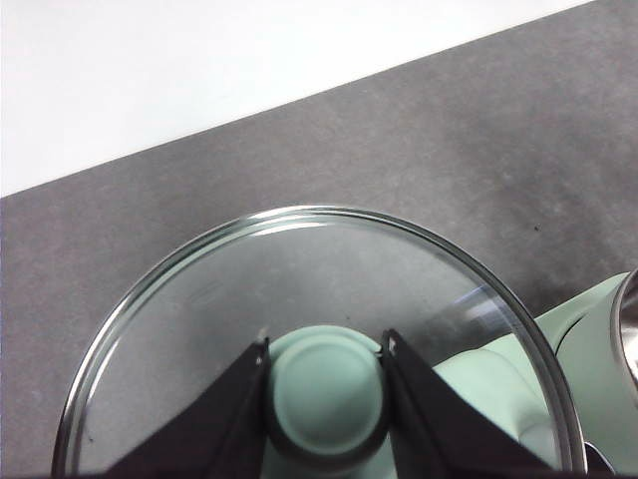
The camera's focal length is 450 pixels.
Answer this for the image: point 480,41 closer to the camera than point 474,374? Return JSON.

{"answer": false}

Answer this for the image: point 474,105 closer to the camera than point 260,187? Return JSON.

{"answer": false}

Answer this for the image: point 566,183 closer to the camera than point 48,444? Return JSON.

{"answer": false}

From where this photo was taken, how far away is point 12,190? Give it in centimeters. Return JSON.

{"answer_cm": 47.7}

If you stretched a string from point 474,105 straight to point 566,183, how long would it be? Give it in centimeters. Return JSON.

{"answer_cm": 15.0}

